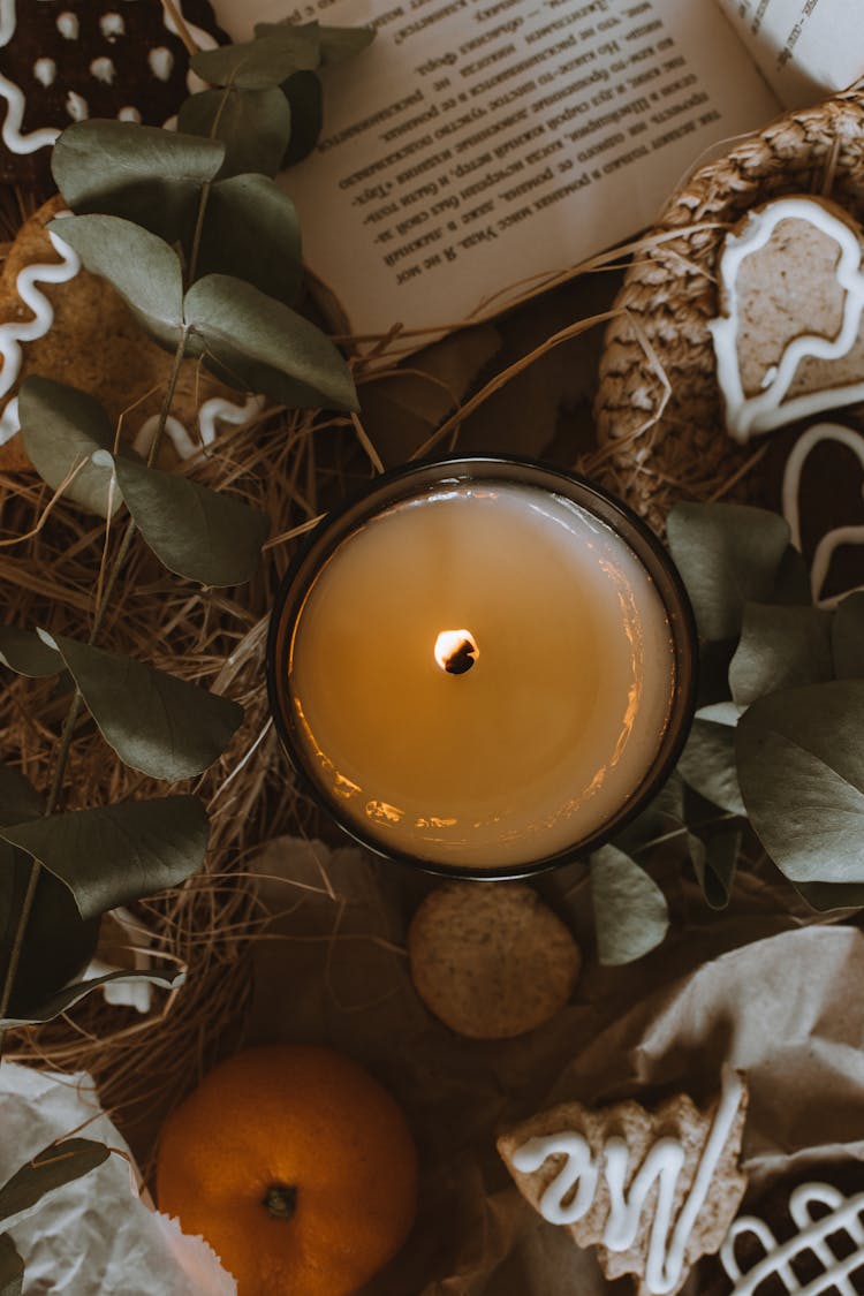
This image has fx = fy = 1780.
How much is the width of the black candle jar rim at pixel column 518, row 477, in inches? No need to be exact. 3 inches
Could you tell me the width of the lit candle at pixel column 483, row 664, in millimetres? 81 millimetres
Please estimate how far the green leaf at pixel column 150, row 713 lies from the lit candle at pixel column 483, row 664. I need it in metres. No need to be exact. 0.06 metres
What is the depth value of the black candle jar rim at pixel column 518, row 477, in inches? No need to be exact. 14 inches
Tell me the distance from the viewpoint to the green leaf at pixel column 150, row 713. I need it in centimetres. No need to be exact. 33 centimetres
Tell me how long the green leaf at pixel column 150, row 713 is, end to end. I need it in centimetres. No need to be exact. 4 centimetres
